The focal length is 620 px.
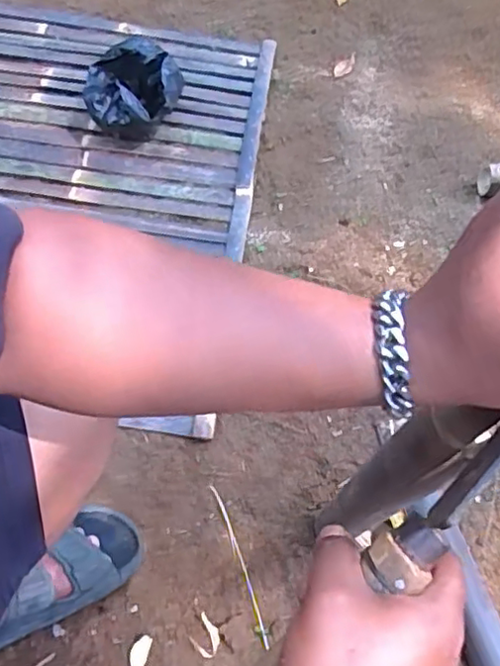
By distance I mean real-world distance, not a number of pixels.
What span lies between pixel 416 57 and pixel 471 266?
1281mm

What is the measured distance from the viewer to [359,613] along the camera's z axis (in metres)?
0.284

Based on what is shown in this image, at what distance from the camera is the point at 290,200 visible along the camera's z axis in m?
1.109

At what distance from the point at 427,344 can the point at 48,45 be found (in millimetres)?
1273

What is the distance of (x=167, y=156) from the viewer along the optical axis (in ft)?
3.739

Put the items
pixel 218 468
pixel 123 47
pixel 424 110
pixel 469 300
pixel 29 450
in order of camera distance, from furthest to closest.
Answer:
1. pixel 424 110
2. pixel 123 47
3. pixel 218 468
4. pixel 29 450
5. pixel 469 300

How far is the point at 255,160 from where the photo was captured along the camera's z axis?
3.670 feet

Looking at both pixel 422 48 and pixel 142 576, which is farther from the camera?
pixel 422 48

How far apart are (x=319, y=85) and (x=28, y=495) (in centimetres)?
110.7

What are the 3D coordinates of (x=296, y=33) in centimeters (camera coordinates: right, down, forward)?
(10.2, -65.7, 135.0)

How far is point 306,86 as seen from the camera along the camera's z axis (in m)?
1.278

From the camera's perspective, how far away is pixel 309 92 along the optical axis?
1.270m

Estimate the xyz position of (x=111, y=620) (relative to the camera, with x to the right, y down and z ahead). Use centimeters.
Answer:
(-16.9, 35.0, 75.5)

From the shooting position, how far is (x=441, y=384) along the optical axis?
25.8cm

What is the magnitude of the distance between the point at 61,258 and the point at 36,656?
64.1 centimetres

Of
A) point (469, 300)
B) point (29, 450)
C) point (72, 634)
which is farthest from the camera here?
point (72, 634)

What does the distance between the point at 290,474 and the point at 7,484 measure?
0.502 meters

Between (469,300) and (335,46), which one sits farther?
(335,46)

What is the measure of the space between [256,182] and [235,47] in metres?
0.395

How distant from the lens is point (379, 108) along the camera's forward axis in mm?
1263

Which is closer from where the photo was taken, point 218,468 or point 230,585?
point 230,585

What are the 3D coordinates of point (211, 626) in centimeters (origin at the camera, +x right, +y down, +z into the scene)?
(-4.7, 35.3, 74.8)

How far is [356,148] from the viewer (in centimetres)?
119.4
